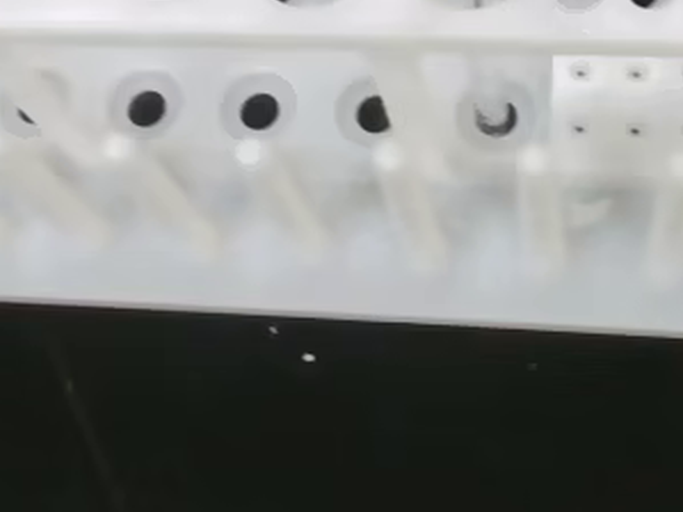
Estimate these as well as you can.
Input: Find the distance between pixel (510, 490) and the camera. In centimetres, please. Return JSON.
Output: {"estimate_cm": 30.6}
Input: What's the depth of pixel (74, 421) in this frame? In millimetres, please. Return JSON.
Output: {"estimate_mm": 326}
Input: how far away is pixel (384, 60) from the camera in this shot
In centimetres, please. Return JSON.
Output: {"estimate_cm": 25.4}
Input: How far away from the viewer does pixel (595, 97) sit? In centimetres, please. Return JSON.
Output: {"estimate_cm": 30.9}
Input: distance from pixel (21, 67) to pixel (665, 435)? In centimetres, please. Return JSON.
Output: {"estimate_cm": 15.6}
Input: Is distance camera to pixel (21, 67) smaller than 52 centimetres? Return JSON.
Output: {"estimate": true}
